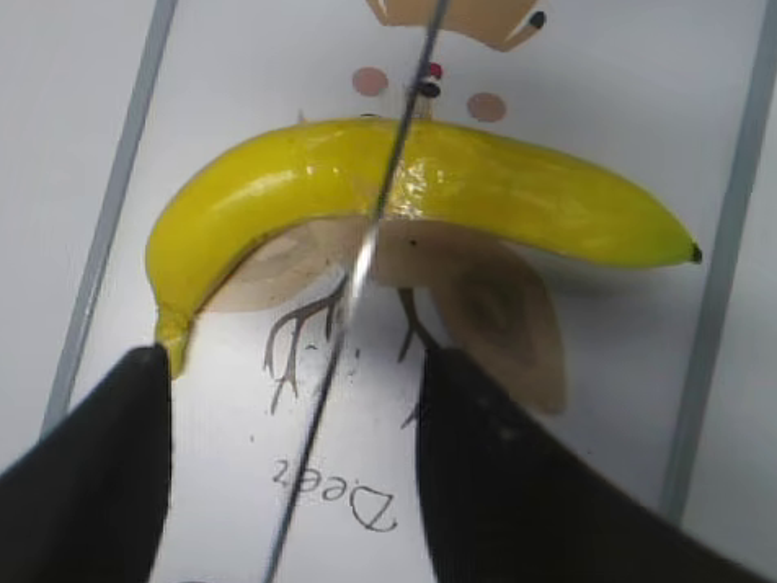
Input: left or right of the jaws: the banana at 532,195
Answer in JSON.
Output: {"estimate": "right"}
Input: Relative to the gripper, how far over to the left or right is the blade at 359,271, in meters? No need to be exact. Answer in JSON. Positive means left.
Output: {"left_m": -0.03}
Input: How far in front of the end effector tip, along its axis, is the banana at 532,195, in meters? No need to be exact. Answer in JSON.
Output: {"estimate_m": 0.14}
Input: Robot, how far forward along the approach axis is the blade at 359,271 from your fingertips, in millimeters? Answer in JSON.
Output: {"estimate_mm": 161}
